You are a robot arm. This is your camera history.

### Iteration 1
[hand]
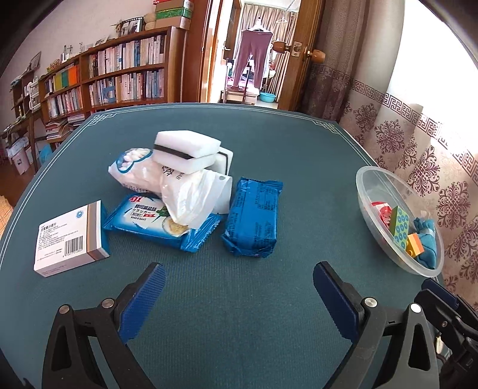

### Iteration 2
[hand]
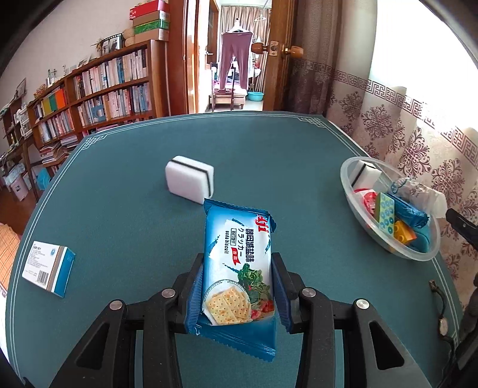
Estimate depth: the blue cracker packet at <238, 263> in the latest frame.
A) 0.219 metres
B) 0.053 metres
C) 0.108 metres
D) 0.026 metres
C)
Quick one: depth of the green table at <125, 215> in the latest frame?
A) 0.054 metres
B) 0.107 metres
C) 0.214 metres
C)
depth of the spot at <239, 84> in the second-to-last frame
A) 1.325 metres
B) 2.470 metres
B)
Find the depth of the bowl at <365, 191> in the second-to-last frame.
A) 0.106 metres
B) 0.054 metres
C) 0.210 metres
C)
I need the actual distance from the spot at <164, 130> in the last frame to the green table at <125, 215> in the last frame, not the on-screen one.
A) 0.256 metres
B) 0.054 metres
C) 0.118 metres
A)
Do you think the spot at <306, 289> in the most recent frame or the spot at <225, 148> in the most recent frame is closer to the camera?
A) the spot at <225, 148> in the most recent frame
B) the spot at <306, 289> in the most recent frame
B)
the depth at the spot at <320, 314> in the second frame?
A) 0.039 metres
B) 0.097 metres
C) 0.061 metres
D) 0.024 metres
C)
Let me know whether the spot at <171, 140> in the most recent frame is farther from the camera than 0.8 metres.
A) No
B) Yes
A)
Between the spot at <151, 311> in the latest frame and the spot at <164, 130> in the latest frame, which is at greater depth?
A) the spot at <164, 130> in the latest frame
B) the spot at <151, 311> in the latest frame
A)
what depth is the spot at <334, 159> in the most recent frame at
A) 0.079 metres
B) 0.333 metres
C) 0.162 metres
B)
